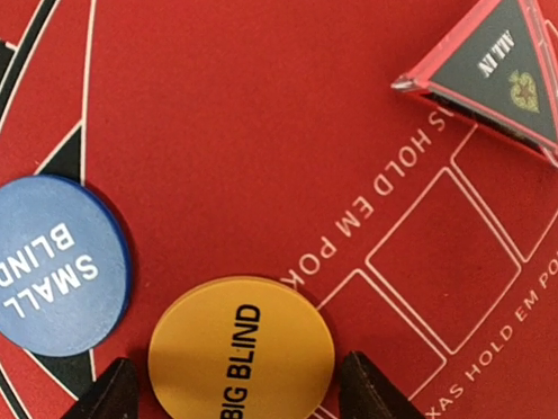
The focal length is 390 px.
### In the camera image, the blue disc is absent from which side of the all-in triangle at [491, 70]: right or left?
right

### Would the test x > width / 2 evaluate to true for the blue disc?
no

### When handing tools across in bottom-to-top image order, which of the blue disc or the all-in triangle passes over first?
the blue disc

### Moving your eyes upward from the bottom of the picture, which do you hit first: the blue disc or the all-in triangle?
the blue disc

### Turned upside down by a half turn, would the image show the all-in triangle in its left half?
yes

